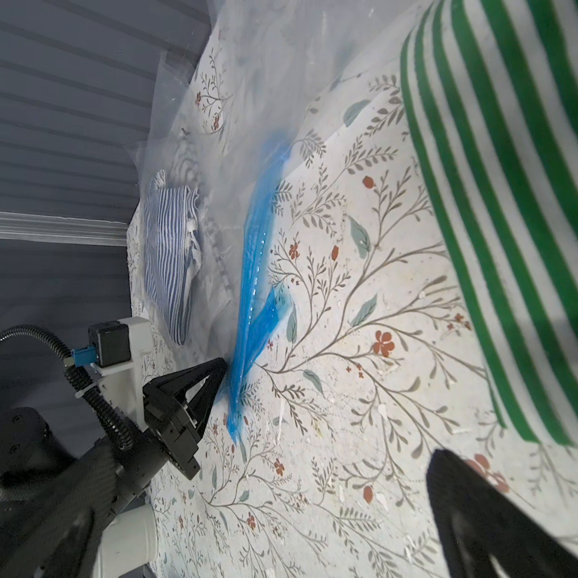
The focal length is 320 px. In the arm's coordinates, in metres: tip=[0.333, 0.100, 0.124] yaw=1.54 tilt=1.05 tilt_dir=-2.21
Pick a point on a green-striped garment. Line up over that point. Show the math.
Green-striped garment: at (576, 199)
Going straight down, the gripper lands at: (466, 402)
Offset right in the picture ≈ 0.054 m
Offset up in the picture ≈ 0.073 m
Picture right, in the arm's axes = (cos(yaw), sin(yaw)) = (cos(1.54), sin(1.54)) = (0.031, 1.000)
Picture up, in the arm's axes = (-sin(yaw), cos(yaw)) = (-1.000, 0.031)
Move = offset right * picture right + offset up * picture up = 0.054 * (0.031, 1.000) + 0.073 * (-1.000, 0.031) = (-0.071, 0.056) m
Goal = tip + move = (0.333, 0.100) + (-0.071, 0.056) = (0.262, 0.156) m
Distance to move = sqrt((-0.071)^2 + 0.056^2) = 0.090 m
Lined up before moving (within 0.02 m)? 0.090 >= 0.02, so no
